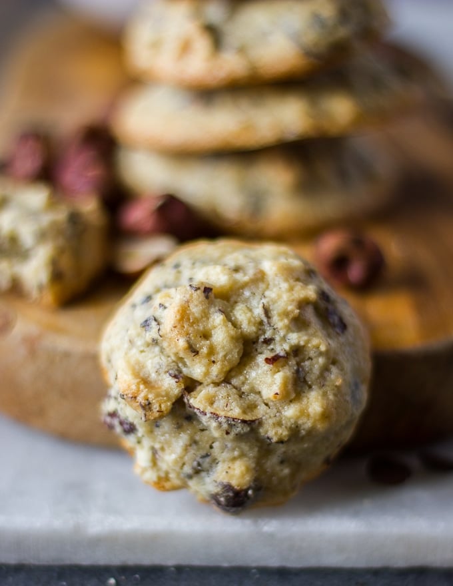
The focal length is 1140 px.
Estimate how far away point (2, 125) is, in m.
0.339
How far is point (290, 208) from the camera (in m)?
0.272
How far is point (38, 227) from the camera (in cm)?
25.0
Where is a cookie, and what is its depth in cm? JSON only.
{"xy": [267, 110], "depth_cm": 26.7}
